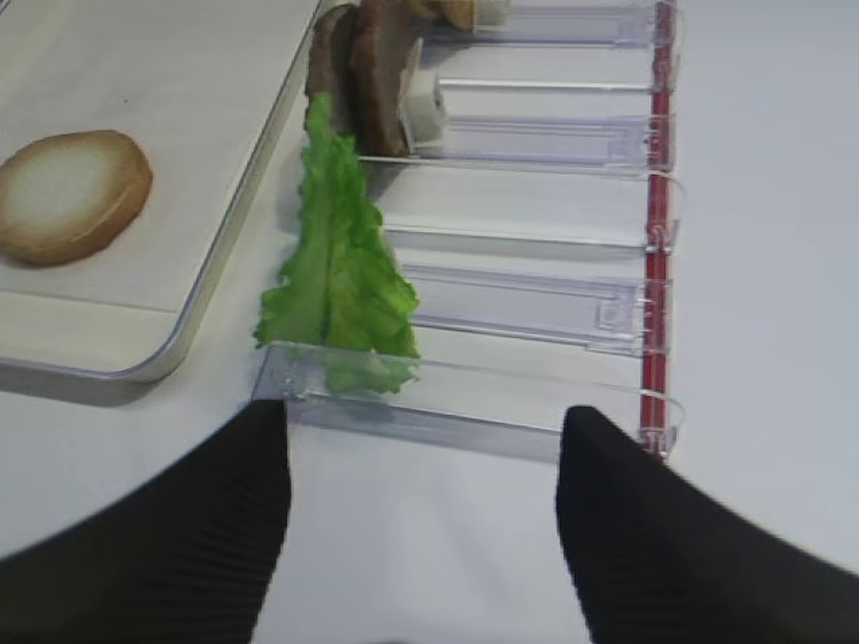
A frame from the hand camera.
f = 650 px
What's the along-axis gap between the gripper tips and the bright green ruffled lettuce leaf located at column 344, row 295? A rough figure will do. Reply in plain English. Still 6 inches.
Right or left: which way to slide the gripper toward the bright green ruffled lettuce leaf located at column 344, row 295? Reply in plain English. I'd say left.
